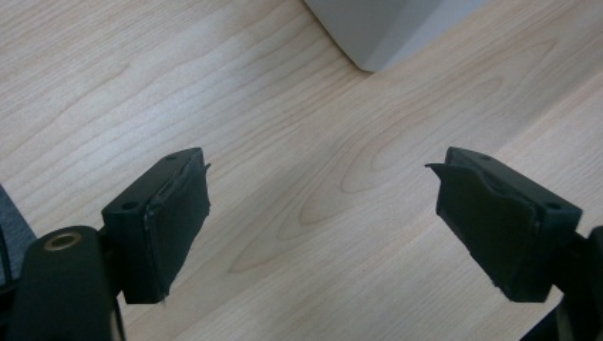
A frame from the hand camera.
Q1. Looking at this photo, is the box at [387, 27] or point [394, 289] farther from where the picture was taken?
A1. point [394, 289]

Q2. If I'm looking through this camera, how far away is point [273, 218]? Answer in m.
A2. Close to 0.175 meters.

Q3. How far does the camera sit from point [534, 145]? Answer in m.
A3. Estimated at 0.196 meters.

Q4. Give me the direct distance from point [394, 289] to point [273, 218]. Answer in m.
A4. My estimate is 0.081 meters.

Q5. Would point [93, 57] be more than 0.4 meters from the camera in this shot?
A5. no

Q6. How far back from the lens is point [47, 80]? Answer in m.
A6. It's roughly 0.172 meters from the lens.

